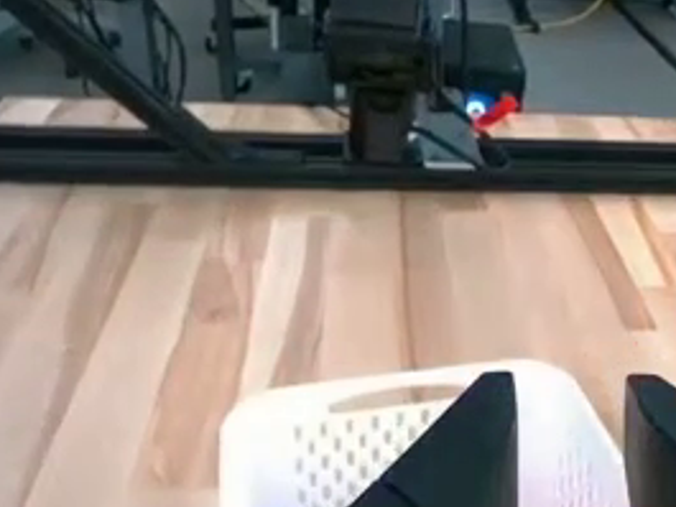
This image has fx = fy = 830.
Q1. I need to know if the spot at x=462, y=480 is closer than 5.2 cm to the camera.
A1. No.

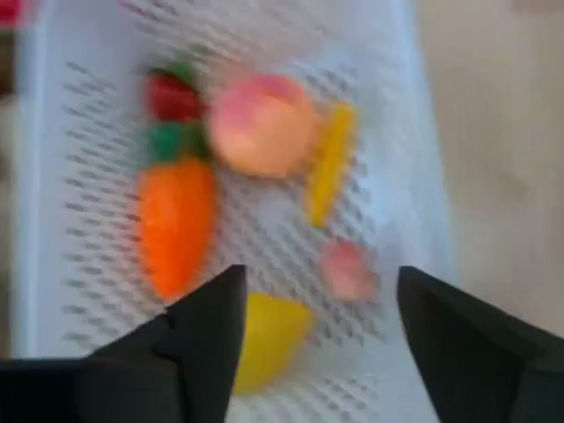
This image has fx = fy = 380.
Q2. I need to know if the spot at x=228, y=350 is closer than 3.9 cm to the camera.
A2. No.

